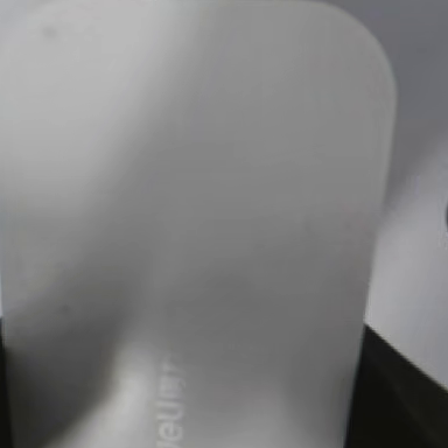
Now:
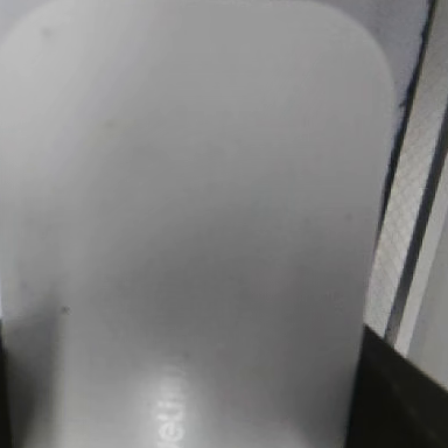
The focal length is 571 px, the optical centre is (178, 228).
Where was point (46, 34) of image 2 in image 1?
moved
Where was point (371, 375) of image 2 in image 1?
on the gripper
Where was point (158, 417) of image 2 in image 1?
moved
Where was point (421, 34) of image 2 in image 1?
out of view
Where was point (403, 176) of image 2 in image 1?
out of view
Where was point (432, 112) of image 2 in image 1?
out of view
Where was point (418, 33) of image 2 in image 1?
out of view
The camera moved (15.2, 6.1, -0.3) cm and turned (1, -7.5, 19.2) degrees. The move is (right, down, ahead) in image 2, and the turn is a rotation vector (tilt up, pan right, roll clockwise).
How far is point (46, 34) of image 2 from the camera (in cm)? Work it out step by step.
In image 1: it moved, so can't triangulate
Depth by eye ≈ 8.5 cm
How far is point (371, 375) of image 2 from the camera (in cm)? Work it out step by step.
In image 1: it moves with the camera, so can't triangulate
Depth by eye ≈ 9.2 cm
